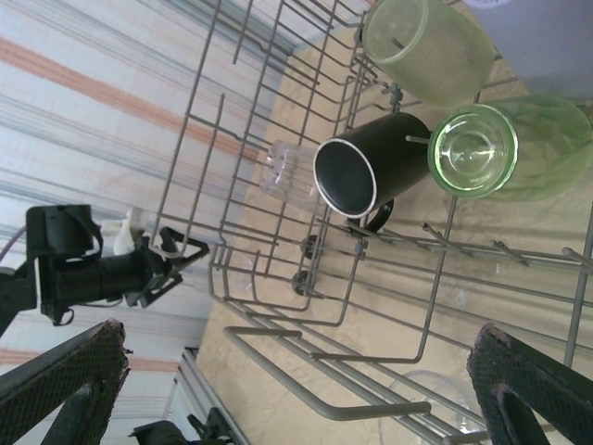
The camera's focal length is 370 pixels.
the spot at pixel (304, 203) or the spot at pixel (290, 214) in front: spot at pixel (304, 203)
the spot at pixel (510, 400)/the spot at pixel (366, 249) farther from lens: spot at pixel (366, 249)
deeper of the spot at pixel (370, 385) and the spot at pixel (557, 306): spot at pixel (557, 306)
